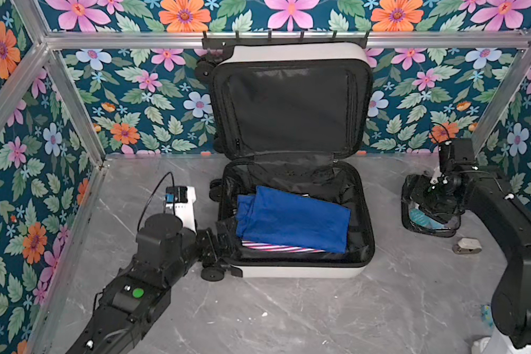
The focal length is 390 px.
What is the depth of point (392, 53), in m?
0.993
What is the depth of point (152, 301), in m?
0.548
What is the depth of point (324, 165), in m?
1.069
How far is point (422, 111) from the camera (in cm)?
114.0
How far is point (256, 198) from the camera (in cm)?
100.8
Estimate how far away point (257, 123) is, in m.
1.003
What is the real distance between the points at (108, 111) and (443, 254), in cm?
101.0
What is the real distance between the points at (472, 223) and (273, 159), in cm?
57.9
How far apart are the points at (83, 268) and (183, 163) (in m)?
0.418
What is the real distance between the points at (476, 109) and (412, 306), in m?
0.615
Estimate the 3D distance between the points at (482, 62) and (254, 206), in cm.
70.2
